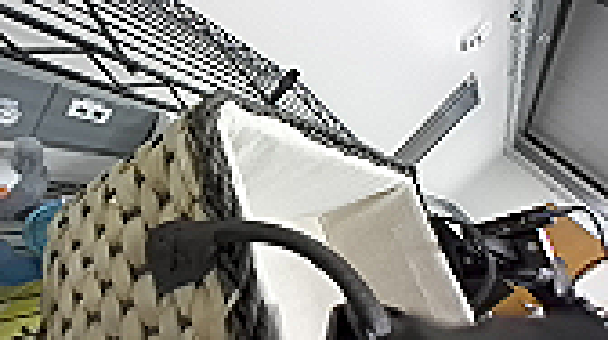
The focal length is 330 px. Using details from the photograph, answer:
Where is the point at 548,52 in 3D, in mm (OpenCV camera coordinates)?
(1538, -785, 1993)

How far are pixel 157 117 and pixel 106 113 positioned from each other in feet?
0.312

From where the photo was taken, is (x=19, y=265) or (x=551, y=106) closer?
(x=19, y=265)

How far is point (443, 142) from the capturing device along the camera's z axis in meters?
2.159

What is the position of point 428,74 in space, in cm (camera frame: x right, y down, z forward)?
(53.5, -43.5, 134.0)

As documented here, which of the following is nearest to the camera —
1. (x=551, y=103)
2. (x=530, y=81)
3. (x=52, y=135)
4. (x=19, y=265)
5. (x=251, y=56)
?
(x=19, y=265)

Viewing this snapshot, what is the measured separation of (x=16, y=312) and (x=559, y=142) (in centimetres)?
407.7

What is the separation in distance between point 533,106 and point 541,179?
1028mm

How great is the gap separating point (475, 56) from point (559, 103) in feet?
5.794

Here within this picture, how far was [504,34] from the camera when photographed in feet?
4.809

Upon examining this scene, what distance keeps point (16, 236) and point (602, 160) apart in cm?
391.9

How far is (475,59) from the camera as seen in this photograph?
1.483 m

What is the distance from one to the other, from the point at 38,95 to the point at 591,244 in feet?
13.974

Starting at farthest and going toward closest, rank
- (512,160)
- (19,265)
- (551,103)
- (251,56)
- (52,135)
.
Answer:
(512,160) → (551,103) → (251,56) → (52,135) → (19,265)

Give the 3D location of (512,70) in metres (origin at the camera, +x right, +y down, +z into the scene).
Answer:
(1.217, -0.623, 1.848)

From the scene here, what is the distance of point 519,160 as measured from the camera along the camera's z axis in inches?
137.89

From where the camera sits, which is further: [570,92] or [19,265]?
[570,92]

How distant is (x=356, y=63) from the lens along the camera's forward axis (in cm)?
102.5

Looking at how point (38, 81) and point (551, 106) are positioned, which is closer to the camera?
point (38, 81)

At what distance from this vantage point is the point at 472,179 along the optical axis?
3680 mm

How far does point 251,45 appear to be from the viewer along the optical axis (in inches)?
30.24

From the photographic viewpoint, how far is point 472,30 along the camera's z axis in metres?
1.278

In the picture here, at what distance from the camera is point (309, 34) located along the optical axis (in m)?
0.837
